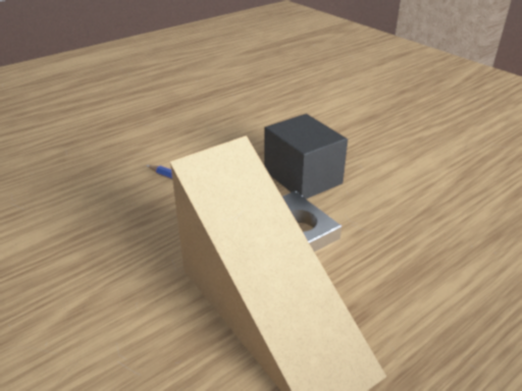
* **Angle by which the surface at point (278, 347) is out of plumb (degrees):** 57
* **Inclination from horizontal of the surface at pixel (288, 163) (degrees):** 90
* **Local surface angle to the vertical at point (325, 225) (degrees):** 89
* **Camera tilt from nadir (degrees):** 54
